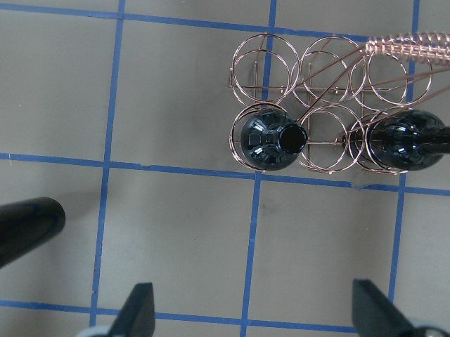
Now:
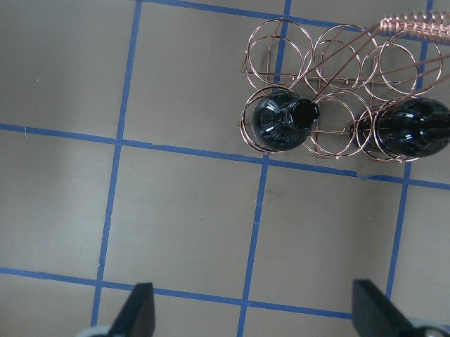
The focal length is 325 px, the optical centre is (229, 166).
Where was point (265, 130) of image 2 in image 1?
[254, 151]
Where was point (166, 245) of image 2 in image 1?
[161, 268]
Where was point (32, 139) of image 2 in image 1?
[17, 166]
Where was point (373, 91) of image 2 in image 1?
[364, 100]
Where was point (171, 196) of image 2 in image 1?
[163, 218]
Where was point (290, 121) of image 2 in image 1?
[278, 146]
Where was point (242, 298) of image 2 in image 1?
[242, 317]
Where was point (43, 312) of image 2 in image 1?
out of view
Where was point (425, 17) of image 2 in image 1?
[411, 38]
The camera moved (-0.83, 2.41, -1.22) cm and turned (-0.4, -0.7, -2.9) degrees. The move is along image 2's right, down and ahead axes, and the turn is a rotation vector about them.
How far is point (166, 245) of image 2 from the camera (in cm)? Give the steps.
Same point in image 1: (161, 268)
Lens distortion: small
Corrected for the turn = (161, 268) rotated by (0.4, 0.7, 2.9) degrees = (160, 262)
Disparity in y = 262 − 245 = 17 px
Pixels from centre = 262 − 166 = 96 px
Depth = (focal length × move down − pixels from centre × move ahead) ÷ disparity = (325 × 2.41 − 96 × (-1.22)) ÷ 17 = (783.25 − (-117.12)) ÷ 17 = 900.37 ÷ 17 = 53.0 cm
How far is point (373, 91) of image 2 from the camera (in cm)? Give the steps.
Same point in image 1: (364, 100)
Lens distortion: small
Corrected for the turn = (364, 100) rotated by (0.4, 0.7, 2.9) degrees = (372, 104)
Disparity in y = 104 − 91 = 13 px
Pixels from centre = 104 − 166 = -62 px
Depth = (focal length × move down − pixels from centre × move ahead) ÷ disparity = (325 × 2.41 − (-62) × (-1.22)) ÷ 13 = (783.25 − 75.64) ÷ 13 = 707.61 ÷ 13 = 54.4 cm
